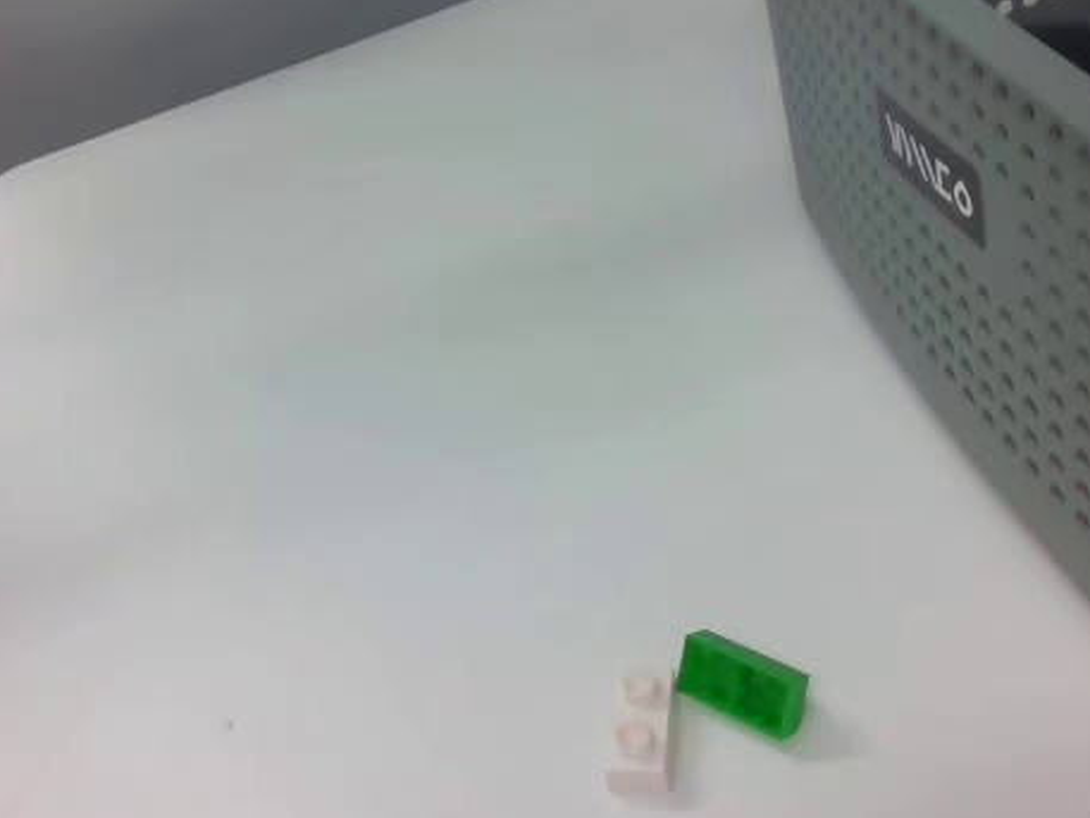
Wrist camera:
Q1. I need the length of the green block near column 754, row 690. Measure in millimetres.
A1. 33 millimetres

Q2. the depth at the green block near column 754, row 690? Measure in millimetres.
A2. 366 millimetres

